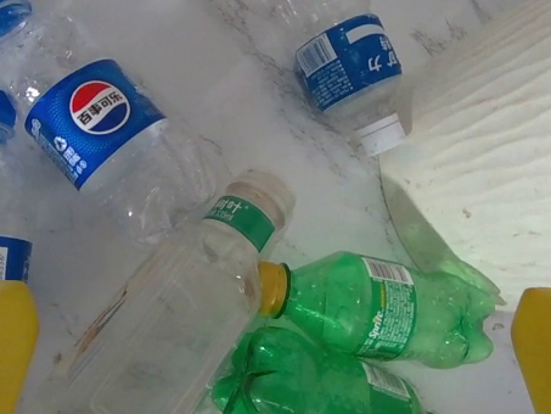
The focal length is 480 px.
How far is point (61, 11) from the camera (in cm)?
28.1
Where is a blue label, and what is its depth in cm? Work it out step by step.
Pixel: (94, 111)
Edges: (47, 153), (131, 83)
Span in the image = √((131 - 47)² + (153 - 83)²) = 109 px
Physical span ≈ 5.2 cm
Depth = focal length × physical span / span in the image = 480 × 5.2 / 109 = 22.9 cm
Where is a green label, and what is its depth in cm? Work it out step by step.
Pixel: (231, 211)
Edges: (236, 229), (252, 203)
Span in the image = √((252 - 236)² + (229 - 203)²) = 31 px
Physical span ≈ 1.8 cm
Depth = focal length × physical span / span in the image = 480 × 1.8 / 31 = 27.9 cm
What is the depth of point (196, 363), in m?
0.224
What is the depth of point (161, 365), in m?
0.216
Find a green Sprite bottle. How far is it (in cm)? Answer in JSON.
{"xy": [297, 397], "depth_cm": 23.8}
